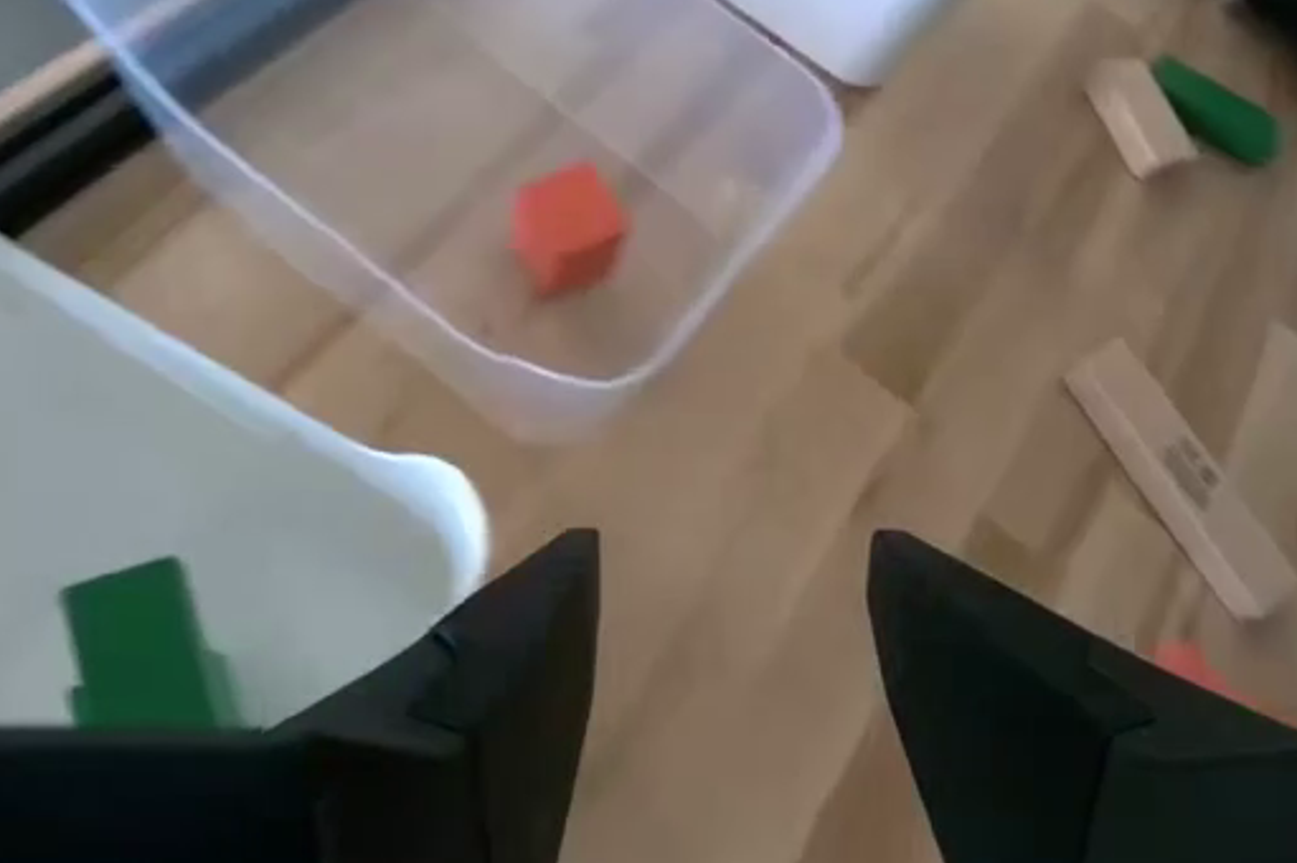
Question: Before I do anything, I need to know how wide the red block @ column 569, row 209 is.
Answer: 4.0 cm.

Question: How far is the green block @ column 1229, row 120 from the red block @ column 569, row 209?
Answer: 36.9 cm.

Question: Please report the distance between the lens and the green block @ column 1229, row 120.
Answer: 42.7 cm.

